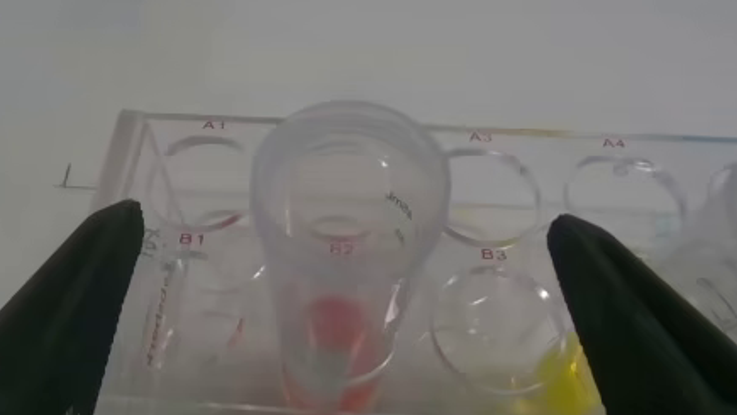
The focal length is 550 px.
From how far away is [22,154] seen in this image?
22.2 cm

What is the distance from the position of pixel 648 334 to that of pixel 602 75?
0.706 feet

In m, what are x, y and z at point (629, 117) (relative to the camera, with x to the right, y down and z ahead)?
(0.115, -0.039, 0.265)

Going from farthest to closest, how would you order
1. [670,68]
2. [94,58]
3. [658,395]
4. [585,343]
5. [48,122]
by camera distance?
[670,68]
[94,58]
[48,122]
[585,343]
[658,395]

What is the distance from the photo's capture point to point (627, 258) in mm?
105

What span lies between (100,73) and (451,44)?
0.557 feet

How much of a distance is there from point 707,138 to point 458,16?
12.6 centimetres

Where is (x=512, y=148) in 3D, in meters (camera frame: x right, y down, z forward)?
(0.060, -0.025, 0.245)

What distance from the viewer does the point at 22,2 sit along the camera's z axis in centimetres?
27.5

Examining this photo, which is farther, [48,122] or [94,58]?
[94,58]

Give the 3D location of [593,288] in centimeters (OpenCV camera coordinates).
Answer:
(4.1, 1.5, 10.7)

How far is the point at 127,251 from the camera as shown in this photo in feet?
0.346

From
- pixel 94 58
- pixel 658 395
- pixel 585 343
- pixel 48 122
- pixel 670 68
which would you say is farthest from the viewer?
pixel 670 68

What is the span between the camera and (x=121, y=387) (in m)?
0.174

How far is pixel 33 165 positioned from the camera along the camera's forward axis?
22.0 centimetres

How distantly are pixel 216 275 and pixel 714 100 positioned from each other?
0.238m

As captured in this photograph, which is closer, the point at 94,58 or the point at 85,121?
the point at 85,121

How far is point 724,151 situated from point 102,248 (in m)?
0.245

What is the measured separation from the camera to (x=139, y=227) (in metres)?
0.112

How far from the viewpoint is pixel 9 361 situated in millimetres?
70

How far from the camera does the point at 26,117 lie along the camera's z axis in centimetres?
23.4
